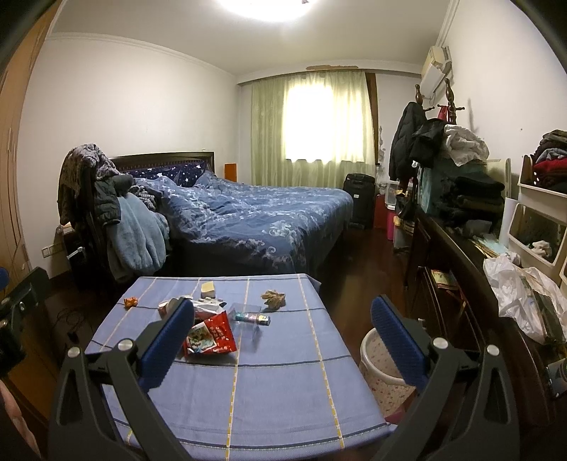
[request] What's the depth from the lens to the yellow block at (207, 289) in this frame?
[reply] 563 mm
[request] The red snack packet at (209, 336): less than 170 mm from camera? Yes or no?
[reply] No
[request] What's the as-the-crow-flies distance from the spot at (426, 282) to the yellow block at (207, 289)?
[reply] 995 mm
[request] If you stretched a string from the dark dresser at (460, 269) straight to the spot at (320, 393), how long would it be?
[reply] 594 mm
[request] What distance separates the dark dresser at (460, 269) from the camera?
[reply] 536 mm
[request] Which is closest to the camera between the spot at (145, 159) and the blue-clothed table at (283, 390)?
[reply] The blue-clothed table at (283, 390)
